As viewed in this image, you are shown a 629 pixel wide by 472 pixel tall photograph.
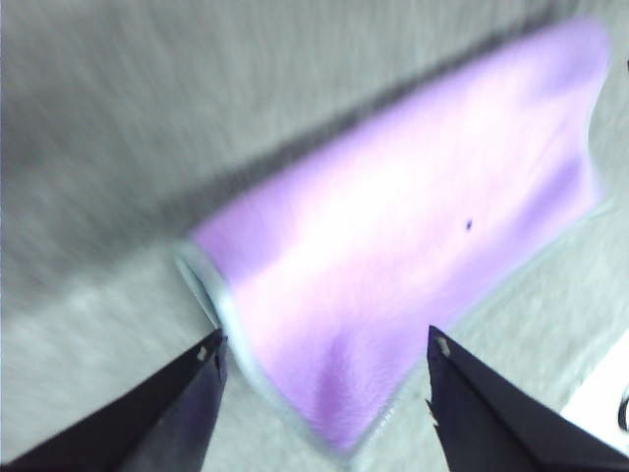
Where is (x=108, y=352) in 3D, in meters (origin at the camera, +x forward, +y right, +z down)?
(0.150, -0.073, 0.039)

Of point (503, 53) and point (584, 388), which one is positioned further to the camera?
point (584, 388)

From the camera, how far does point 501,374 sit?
311 millimetres

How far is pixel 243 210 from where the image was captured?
15.2 centimetres

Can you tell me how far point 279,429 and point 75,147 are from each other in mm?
143

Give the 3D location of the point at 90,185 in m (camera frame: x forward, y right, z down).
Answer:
(0.136, -0.072, -0.015)

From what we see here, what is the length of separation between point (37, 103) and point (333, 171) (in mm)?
98

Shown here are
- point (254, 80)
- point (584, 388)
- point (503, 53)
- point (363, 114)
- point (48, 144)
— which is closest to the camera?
point (48, 144)

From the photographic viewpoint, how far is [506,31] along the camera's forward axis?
0.232 m

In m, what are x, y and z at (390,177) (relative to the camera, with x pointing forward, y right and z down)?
(0.196, 0.028, -0.025)

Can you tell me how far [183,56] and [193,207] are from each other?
49 millimetres

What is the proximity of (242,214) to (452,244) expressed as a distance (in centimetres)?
12.4

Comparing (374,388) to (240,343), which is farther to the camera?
(374,388)

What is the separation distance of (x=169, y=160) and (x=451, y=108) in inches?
5.15

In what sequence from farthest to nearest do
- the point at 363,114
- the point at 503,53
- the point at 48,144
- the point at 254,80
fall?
the point at 503,53
the point at 363,114
the point at 254,80
the point at 48,144

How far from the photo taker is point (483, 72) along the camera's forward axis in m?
0.218

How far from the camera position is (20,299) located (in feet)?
0.433

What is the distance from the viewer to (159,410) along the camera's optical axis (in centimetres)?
8.2

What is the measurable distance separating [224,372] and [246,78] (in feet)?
0.327

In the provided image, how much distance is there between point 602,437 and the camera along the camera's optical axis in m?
0.452

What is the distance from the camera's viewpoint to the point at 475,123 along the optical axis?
0.222 metres

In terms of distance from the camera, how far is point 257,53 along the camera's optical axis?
15.7cm

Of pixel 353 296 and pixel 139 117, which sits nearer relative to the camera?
pixel 139 117
